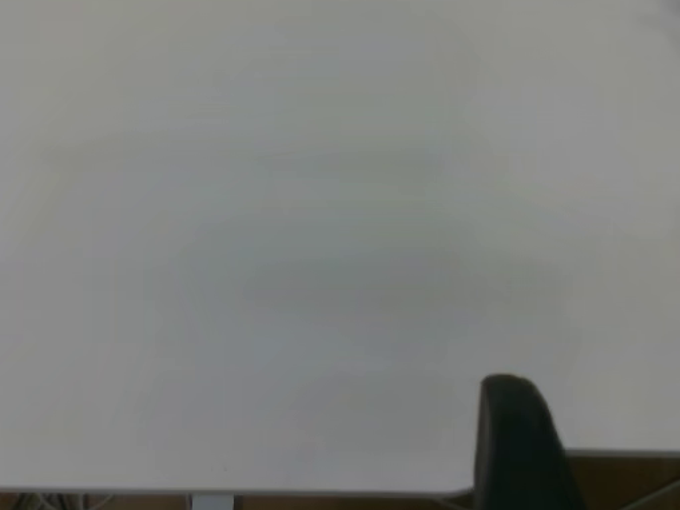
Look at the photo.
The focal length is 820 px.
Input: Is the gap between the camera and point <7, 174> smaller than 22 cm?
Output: nope
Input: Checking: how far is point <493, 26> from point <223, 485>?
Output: 36.7 cm
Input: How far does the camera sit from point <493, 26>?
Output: 59.1 cm
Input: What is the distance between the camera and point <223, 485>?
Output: 45.9 cm
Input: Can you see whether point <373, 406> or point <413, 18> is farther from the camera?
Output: point <413, 18>
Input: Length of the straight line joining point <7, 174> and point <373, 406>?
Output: 29.2 cm
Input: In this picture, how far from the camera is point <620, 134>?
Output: 54.6 cm
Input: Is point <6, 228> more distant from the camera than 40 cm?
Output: yep
